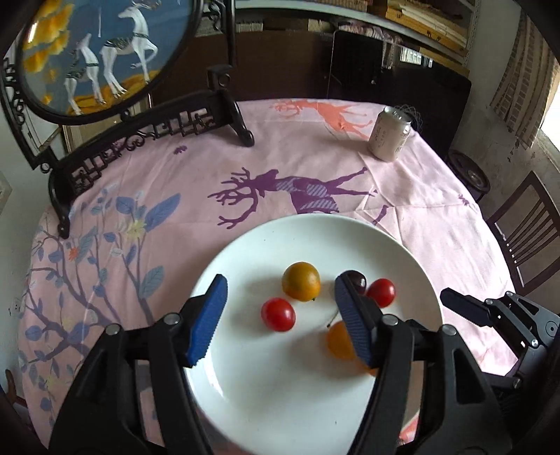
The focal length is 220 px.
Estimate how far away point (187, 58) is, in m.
0.675
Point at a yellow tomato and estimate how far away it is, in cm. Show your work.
Position in the image: (300, 282)
Opposite edges: (281, 281), (320, 281)
Apparent size = 320 - 281 = 39 px
True size ≈ 3.5 cm
Depth = focal length · true size / apparent size = 220 · 3.5 / 39 = 19.7 cm
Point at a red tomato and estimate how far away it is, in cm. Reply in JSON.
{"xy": [278, 314], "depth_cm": 16.8}
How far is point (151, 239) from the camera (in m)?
0.231
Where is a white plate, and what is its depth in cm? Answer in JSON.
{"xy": [265, 391], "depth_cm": 14.8}
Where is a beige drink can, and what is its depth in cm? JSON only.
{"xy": [391, 134], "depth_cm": 30.6}
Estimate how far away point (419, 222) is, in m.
0.267
